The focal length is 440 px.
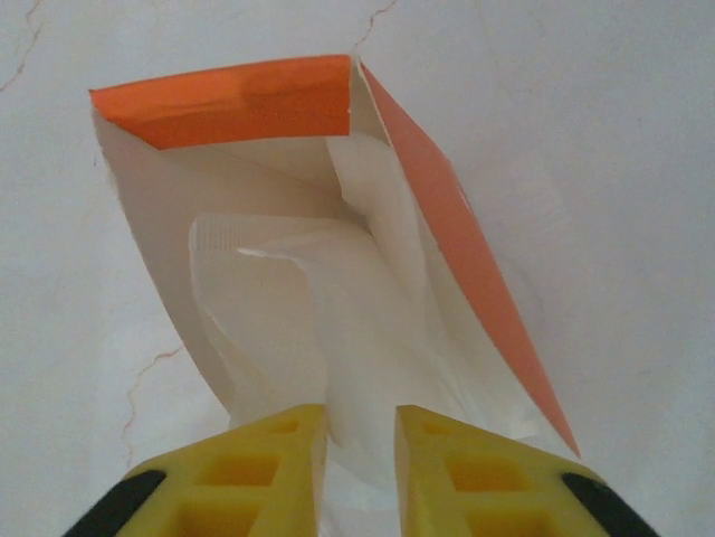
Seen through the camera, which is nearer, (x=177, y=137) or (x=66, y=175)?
(x=177, y=137)

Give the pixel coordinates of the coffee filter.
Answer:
(335, 324)

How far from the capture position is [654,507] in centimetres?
18.0

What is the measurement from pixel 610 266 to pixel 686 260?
0.097 feet

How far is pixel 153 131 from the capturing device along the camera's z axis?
8.5 centimetres

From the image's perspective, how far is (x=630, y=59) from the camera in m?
0.184

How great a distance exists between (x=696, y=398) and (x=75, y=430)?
0.945ft

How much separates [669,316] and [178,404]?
0.224 meters

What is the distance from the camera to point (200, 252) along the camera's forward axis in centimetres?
9.1

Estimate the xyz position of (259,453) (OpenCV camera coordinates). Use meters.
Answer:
(-0.015, 0.030, 0.070)

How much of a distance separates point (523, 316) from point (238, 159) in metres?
0.137

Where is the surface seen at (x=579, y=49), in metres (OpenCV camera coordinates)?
(0.097, -0.094, 0.187)

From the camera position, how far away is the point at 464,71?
0.195 m

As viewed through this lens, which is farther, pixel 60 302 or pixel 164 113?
pixel 60 302

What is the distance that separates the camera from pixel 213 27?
0.214 metres

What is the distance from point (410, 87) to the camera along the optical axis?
0.651 ft

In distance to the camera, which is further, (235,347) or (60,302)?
(60,302)

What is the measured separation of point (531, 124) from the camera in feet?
0.623

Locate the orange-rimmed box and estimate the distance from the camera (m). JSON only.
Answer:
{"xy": [223, 101], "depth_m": 0.076}
